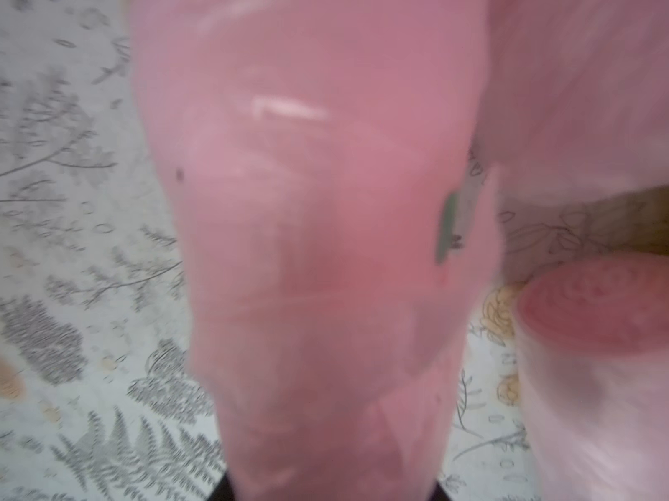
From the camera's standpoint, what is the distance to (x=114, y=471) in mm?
209

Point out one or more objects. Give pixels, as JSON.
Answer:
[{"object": "pink roll", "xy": [320, 260]}]

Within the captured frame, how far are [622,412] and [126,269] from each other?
8.02 inches

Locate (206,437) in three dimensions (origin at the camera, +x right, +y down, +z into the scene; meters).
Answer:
(-0.084, 0.113, 0.182)

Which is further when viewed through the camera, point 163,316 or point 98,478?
point 98,478

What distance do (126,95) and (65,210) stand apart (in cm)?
6.7

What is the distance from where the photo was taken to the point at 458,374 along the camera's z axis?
0.464 ft

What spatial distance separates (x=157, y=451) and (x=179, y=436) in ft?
0.089

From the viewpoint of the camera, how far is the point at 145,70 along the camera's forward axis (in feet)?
0.356

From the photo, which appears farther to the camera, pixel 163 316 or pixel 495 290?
pixel 163 316

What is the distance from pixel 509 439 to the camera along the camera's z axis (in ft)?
0.505

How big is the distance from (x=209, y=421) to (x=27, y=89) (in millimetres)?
185

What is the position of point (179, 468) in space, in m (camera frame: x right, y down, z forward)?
(-0.110, 0.144, 0.197)

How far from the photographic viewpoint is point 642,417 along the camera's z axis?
8.2cm

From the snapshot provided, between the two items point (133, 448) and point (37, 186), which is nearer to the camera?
point (37, 186)

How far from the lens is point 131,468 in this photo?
20.4 centimetres

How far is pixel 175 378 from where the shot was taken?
0.167m

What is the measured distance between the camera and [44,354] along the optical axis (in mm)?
173
